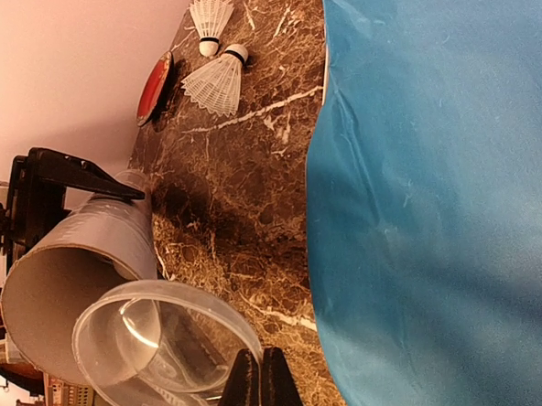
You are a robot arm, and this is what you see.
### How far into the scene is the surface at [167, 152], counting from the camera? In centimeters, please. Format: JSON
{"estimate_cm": 44.9}

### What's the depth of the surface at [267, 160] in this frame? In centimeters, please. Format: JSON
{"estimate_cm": 25.8}

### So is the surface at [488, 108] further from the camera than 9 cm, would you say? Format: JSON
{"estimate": true}

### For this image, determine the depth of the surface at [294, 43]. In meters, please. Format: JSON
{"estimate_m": 0.264}

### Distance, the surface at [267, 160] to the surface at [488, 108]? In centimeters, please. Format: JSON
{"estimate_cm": 17.6}

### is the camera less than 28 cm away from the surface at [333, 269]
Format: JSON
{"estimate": true}

